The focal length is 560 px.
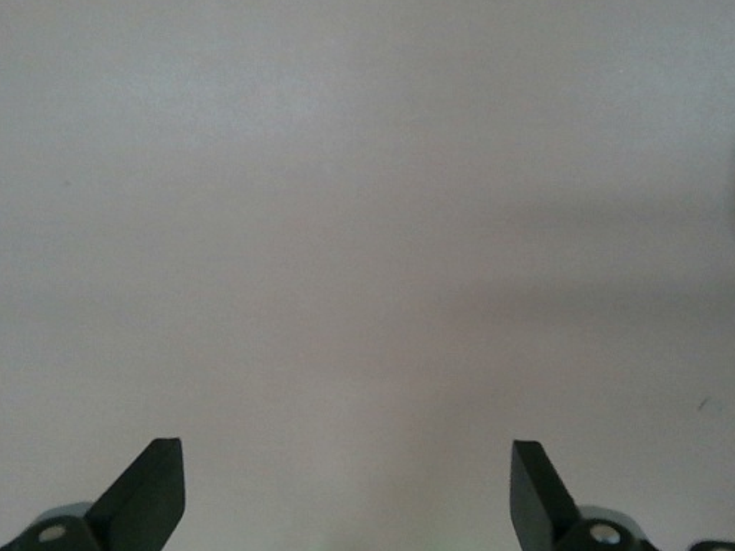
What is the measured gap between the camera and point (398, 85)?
0.56m

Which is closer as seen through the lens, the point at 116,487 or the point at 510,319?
the point at 116,487

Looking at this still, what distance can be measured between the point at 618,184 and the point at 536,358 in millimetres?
208

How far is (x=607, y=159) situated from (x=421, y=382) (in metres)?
0.32

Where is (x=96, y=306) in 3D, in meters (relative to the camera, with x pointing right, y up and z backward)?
(-0.312, -0.035, -0.649)

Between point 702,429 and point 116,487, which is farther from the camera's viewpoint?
point 702,429

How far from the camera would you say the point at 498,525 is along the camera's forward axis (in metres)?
0.68

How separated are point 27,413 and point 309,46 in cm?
55.2

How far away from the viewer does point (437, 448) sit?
658 millimetres

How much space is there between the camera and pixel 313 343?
2.096 ft

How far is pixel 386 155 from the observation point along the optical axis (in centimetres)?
58.2

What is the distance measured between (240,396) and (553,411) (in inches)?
14.33

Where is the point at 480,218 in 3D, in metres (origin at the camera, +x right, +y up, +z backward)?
(0.120, 0.061, -0.590)

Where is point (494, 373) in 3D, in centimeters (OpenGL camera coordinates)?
(14.4, -11.1, -63.0)

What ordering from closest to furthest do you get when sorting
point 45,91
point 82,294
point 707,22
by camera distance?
point 707,22 → point 45,91 → point 82,294

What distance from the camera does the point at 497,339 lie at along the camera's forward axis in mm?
621

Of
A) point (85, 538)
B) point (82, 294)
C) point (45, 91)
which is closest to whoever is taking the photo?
point (85, 538)

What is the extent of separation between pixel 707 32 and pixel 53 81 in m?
0.67

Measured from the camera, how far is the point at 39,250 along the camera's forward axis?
63.9cm

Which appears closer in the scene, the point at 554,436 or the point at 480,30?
the point at 480,30

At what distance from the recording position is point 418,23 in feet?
1.80

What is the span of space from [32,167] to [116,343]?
0.715ft

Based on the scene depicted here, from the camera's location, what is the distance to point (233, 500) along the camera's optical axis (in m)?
0.69
